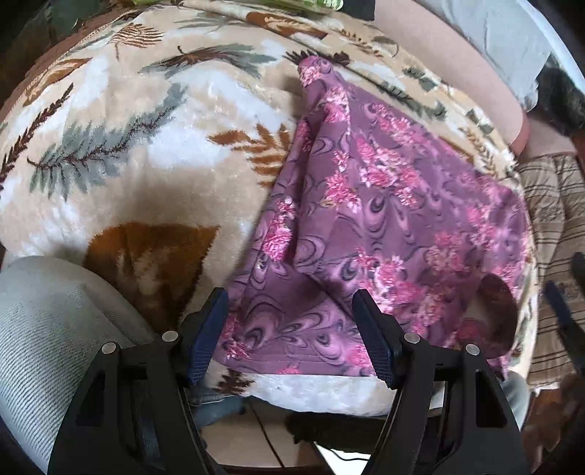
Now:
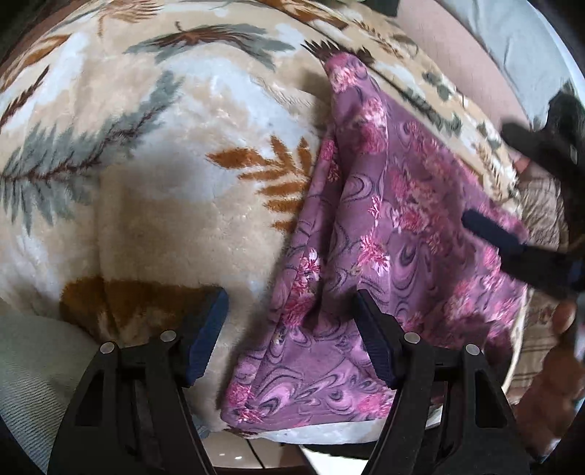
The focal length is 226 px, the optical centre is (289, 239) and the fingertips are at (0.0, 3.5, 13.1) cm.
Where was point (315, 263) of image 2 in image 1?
[290, 206]
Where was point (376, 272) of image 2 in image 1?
[351, 209]
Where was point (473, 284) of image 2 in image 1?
[459, 240]
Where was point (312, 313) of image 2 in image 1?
[291, 249]
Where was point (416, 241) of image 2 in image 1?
[385, 193]
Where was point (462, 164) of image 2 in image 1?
[439, 139]
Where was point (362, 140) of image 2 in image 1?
[325, 116]
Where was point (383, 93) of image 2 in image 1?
[349, 83]
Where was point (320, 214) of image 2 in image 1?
[295, 173]
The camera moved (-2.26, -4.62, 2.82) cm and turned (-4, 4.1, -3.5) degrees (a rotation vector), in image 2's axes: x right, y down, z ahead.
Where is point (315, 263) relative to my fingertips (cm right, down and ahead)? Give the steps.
Match in image 1: (290, 206)
Lens distortion: small
With the camera's turn undone = (290, 206) rotated by (4, -4.1, 3.5) degrees = (276, 189)
Parallax in y = 189 - 263 = -74 px
Pixels from centre = 189 - 239 = -50 px
Depth = (focal length * move down - pixels from centre * move ahead) / parallax = (226 * (-4.62) - (-50) * 2.82) / (-74) = (-1044.12 - (-141)) / (-74) = -903.12 / (-74) = 12.2 cm
Right of the camera = (x - centre x) * depth / focal length = (315 - 289) * 12.2 / 226 = 1.4 cm
Down from the camera = (y - centre y) * depth / focal length = (263 - 239) * 12.2 / 226 = 1.3 cm
From the fingertips = (right, down, depth) - fingertips = (1.4, 1.3, 12.2) - (0.0, 3.5, 13.1) = (1.4, -2.2, -0.9) cm
Is that point where the fingertips would close? no
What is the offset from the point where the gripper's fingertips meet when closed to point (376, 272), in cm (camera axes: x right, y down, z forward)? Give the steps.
Match in image 1: (351, 209)
Lens distortion: small
With the camera's turn undone = (351, 209) rotated by (4, -4.1, 3.5) degrees = (337, 197)
Parallax in y = 197 - 272 = -75 px
Pixels from centre = 197 - 239 = -42 px
Depth = (focal length * move down - pixels from centre * move ahead) / parallax = (226 * (-4.62) - (-42) * 2.82) / (-75) = (-1044.12 - (-118.44)) / (-75) = -925.68 / (-75) = 12.3 cm
Right of the camera: about 5.0 cm
Down from the camera: about 1.9 cm
From the fingertips = (right, down, depth) - fingertips = (5.0, 1.9, 12.3) - (0.0, 3.5, 13.1) = (5.0, -1.6, -0.8) cm
Is that point where the fingertips would close? no
